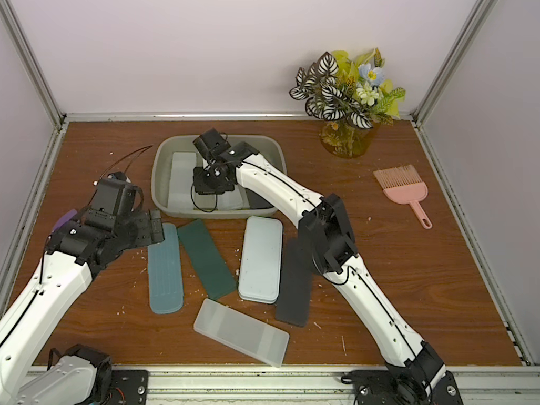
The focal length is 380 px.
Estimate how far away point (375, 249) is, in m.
0.961
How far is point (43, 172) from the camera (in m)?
1.168
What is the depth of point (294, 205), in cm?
68.2
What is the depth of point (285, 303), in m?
0.856
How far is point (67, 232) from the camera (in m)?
0.554
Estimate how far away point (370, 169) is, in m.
1.095
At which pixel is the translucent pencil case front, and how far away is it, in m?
(248, 335), 0.804 m
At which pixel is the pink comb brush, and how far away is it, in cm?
(403, 185), 105.9 cm
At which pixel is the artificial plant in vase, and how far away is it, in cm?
(350, 98), 93.1 cm
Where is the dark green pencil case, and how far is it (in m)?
(215, 279), 0.895 m
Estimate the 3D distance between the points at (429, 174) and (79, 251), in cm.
99.0
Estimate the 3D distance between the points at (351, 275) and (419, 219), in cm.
43.0
